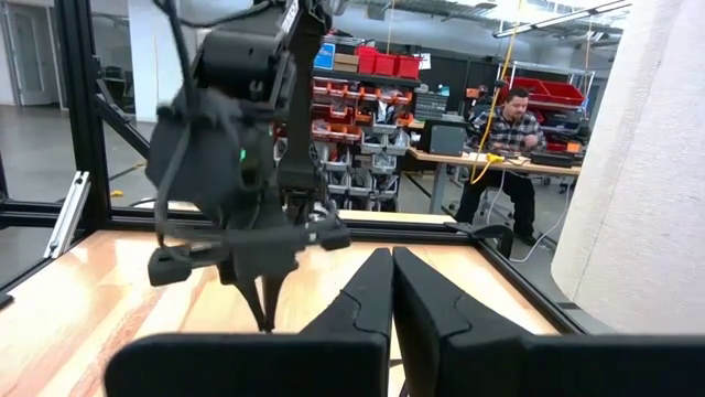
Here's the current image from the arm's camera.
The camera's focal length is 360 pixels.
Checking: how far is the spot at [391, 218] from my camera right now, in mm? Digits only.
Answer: 801
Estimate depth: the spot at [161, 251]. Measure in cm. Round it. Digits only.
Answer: 32
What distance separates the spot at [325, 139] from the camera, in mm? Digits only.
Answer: 2188
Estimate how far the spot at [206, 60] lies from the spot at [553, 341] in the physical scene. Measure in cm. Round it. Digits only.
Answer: 30
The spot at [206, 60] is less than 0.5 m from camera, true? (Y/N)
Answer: Y
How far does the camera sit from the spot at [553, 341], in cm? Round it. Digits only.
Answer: 4
